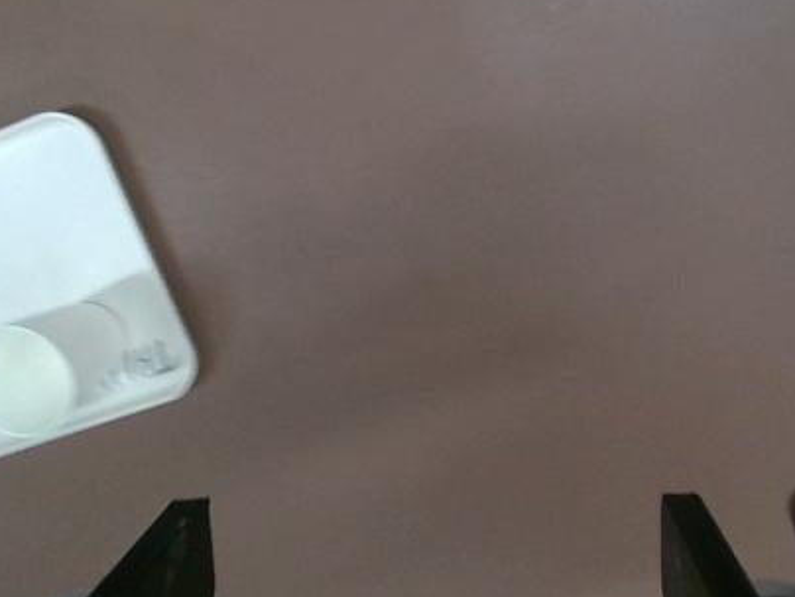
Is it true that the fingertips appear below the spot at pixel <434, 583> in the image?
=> no
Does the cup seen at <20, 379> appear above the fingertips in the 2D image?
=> yes
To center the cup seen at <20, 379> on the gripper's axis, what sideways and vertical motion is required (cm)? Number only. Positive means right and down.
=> [-27.9, 7.0]
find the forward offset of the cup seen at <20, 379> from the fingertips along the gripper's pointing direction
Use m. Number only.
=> 0.308
